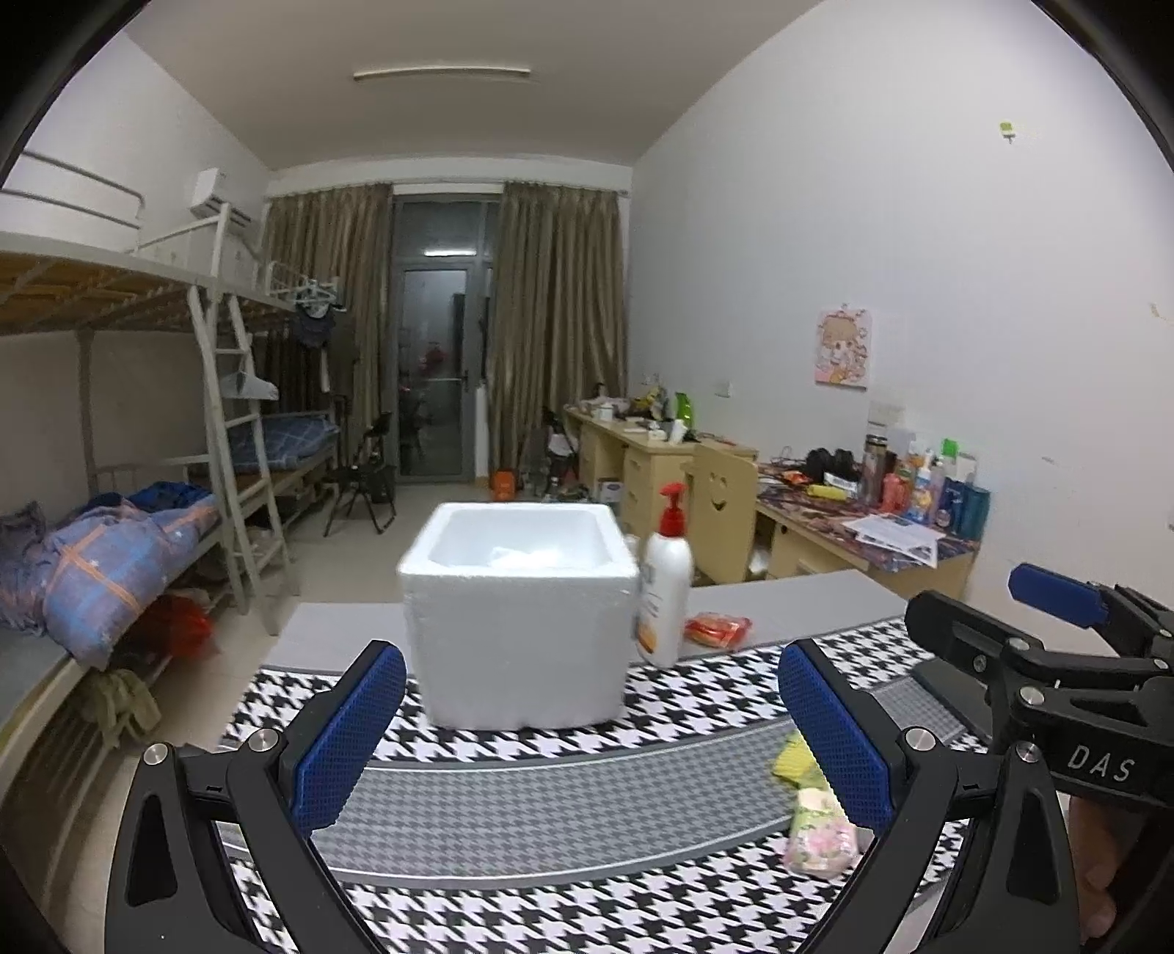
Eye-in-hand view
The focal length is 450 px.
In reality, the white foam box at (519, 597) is 0.170 m wide.
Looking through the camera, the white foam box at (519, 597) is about 0.314 m away.
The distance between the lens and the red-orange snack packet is 0.501 m.
